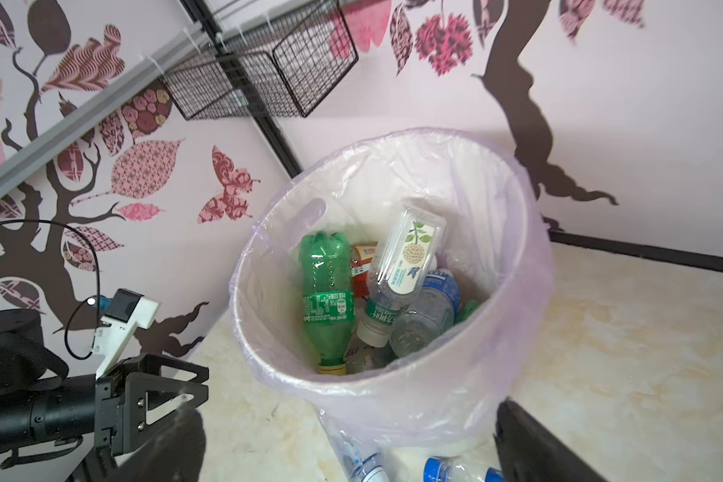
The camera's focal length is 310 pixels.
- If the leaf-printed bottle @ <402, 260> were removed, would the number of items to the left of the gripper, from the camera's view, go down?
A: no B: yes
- A
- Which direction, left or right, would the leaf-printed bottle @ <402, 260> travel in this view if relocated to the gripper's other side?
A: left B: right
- A
